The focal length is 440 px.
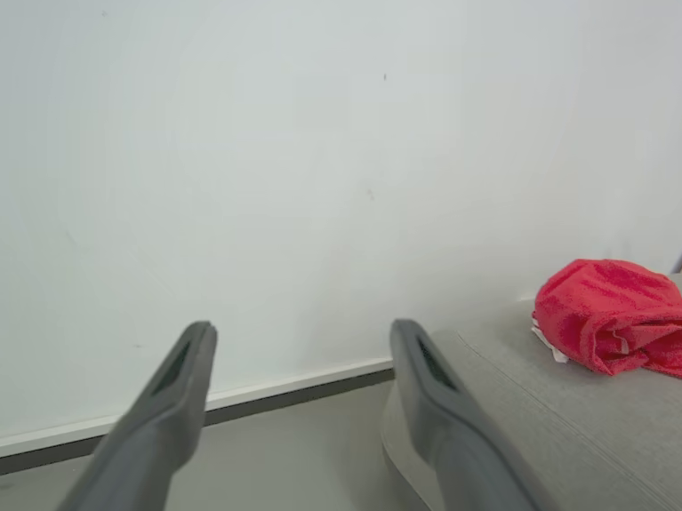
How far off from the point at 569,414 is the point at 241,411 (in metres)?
0.54

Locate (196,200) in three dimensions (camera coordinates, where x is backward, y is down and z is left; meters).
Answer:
(-0.562, -0.073, 0.190)

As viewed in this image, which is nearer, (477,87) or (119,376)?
(119,376)

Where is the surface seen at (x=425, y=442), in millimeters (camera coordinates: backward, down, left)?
(-83, 36, -16)

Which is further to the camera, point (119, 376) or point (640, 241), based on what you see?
point (640, 241)

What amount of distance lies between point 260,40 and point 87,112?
0.22 m

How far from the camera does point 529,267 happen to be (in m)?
1.07

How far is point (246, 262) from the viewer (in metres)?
0.65

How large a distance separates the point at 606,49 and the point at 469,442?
39.76 inches

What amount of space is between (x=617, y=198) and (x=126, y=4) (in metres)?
1.15

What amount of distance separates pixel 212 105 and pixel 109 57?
0.12 metres

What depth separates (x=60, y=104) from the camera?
43.7 centimetres

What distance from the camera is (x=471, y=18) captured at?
2.229 feet

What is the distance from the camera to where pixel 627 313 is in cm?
47.5

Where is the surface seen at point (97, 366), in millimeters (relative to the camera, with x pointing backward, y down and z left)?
(-578, 159, 351)

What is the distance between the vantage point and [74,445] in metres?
0.60

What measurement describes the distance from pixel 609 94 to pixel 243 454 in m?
0.99

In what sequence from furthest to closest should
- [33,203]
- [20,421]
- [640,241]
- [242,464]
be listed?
[640,241] > [242,464] > [20,421] > [33,203]

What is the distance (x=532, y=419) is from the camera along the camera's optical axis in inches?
19.01

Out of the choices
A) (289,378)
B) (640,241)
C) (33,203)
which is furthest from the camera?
(640,241)

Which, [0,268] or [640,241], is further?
[640,241]

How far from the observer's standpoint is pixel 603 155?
3.367 ft

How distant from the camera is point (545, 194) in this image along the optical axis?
0.97m
